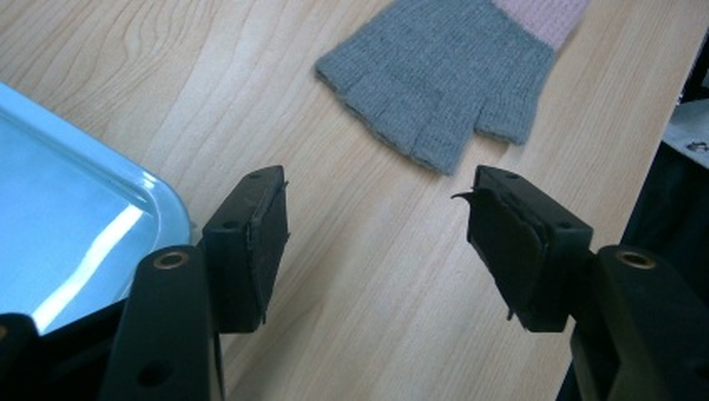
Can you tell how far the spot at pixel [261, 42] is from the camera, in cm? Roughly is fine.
The depth is 20 cm.

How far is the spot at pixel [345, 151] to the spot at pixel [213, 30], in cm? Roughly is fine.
It's about 10 cm.

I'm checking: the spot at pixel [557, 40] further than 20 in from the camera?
no

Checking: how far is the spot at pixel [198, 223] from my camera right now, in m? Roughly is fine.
It's roughly 0.17 m from the lens.

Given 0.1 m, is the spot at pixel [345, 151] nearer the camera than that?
no

